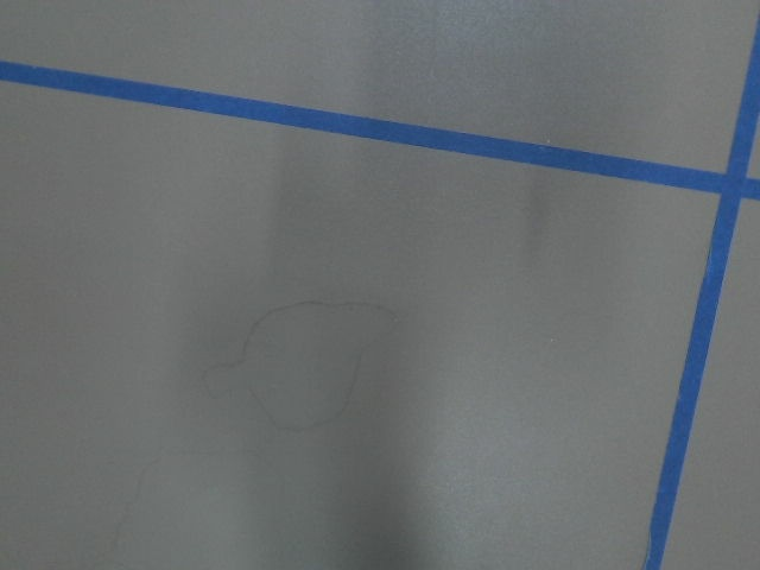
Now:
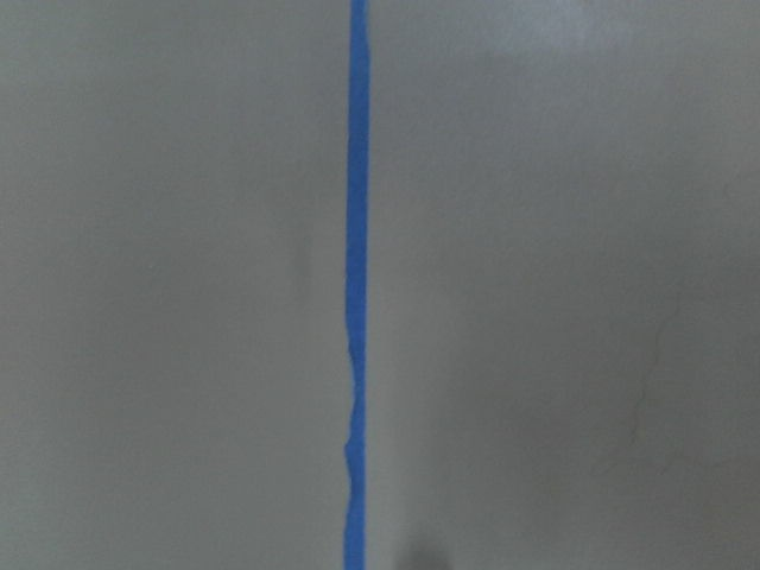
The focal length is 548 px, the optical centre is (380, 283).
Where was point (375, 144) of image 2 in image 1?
out of view
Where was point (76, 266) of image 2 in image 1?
out of view
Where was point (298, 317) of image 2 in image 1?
out of view
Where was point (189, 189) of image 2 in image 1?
out of view
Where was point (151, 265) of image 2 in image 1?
out of view
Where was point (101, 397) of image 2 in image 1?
out of view
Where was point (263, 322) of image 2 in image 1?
out of view
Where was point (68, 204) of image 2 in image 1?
out of view
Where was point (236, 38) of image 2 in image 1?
out of view
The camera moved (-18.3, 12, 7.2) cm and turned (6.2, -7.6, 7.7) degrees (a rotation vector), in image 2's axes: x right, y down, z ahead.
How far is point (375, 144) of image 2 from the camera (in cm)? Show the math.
Same point in image 1: out of view, so can't triangulate
Depth ≈ 25.2 cm
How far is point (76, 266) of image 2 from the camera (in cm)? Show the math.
Same point in image 1: out of view, so can't triangulate
Depth ≈ 28.1 cm
